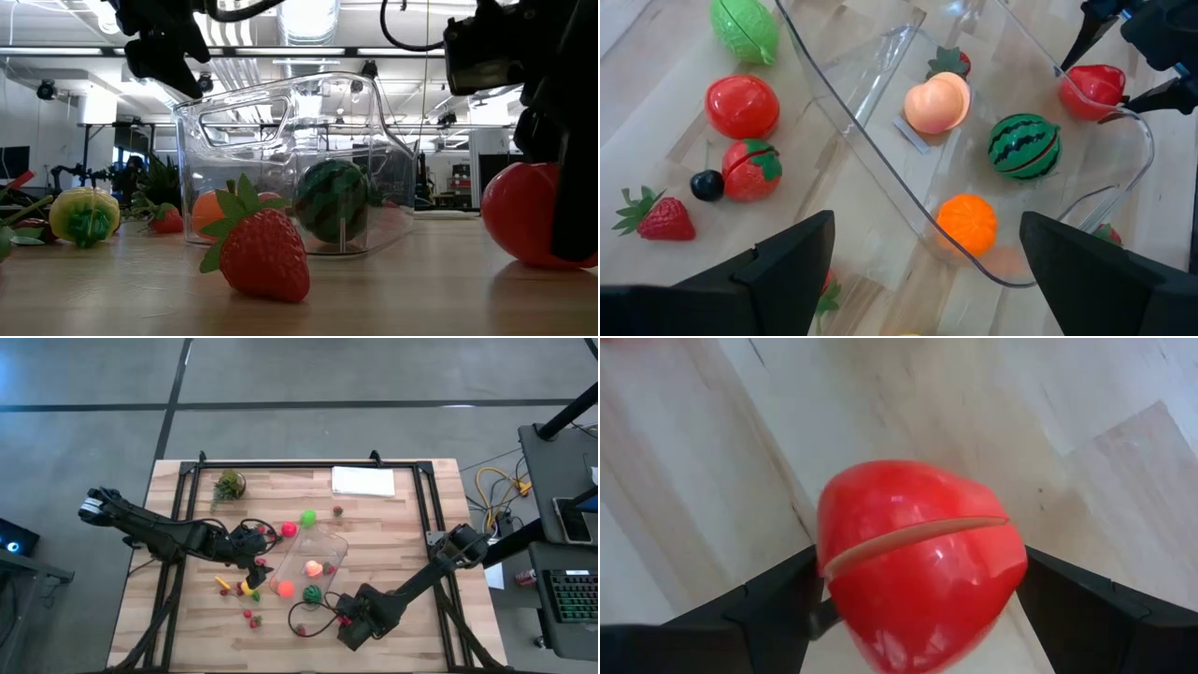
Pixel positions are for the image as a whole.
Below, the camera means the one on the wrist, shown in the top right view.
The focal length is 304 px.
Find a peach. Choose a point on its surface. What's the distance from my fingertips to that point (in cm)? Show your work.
Where the fingertips would meet: pixel (929, 223), depth ≈ 11.0 cm
Peach: pixel (937, 103), depth ≈ 26.2 cm
Ahead = object depth − fingertip depth = 26.2 − 11.0 = 15.2 cm
Right of the fingertips ≈ 2.1 cm
Down from the fingertips ≈ -7.8 cm
Total distance = √(ahead² + right² + down²) = √(15.2² + 2.1² + (-7.8)²) = 17.2 cm
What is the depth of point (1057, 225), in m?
0.09
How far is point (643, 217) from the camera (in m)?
0.21
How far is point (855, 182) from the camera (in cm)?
27.0
